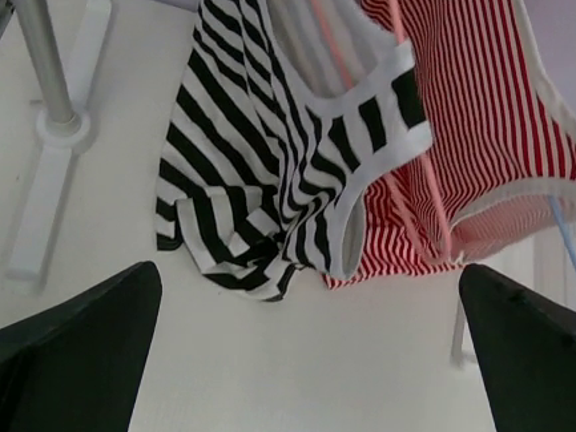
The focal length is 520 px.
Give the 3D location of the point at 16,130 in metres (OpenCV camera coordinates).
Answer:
(-0.298, -0.094, 0.585)

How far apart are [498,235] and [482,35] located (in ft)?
0.533

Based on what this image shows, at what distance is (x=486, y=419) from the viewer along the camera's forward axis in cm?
57.6

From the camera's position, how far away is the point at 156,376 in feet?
1.726

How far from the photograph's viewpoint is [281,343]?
1.843 feet

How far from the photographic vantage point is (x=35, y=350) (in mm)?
87

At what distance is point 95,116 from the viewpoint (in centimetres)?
61.0

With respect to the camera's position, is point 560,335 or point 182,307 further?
point 182,307

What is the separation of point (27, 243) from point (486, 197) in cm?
43.5

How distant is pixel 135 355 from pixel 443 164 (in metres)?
0.403

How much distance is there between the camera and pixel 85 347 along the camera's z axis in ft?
0.341

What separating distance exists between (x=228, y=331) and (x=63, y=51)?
0.385m

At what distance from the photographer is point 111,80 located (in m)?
0.630

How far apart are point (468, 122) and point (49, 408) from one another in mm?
405

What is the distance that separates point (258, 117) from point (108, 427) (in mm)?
488

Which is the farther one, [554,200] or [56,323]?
[554,200]

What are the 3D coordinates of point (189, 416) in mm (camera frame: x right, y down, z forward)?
(-97, 199, 519)

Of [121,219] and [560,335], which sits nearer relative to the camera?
[560,335]

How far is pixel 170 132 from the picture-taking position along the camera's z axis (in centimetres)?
61.5

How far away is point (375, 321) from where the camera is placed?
592 mm

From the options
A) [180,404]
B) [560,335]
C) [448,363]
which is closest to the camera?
[560,335]

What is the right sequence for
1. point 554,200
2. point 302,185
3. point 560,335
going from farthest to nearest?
point 302,185 → point 554,200 → point 560,335

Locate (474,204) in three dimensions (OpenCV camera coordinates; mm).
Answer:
(156, -10, 424)
